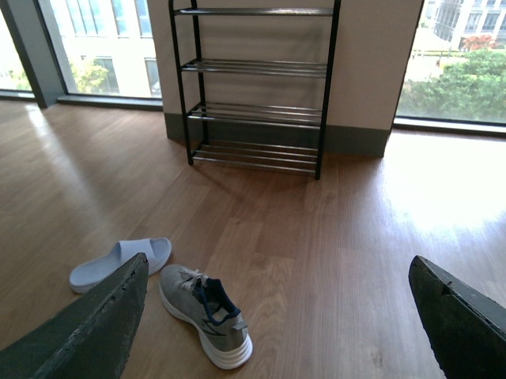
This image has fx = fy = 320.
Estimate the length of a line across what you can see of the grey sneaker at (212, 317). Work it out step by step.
Actual size ≈ 25.9 cm
Edge pixels: (168, 266), (247, 357)
Size in the image = √((247 - 168)² + (357 - 266)²) = 121 px
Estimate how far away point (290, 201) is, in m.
1.041
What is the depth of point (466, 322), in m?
0.075
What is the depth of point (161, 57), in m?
1.313
